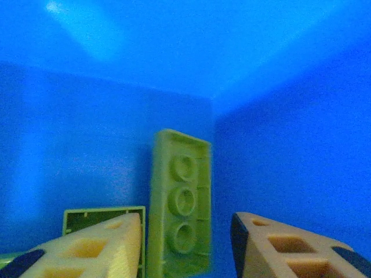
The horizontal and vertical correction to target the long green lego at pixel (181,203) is 0.1 inches to the left and 0.1 inches up.
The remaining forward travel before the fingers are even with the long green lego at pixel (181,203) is 0.5 inches.
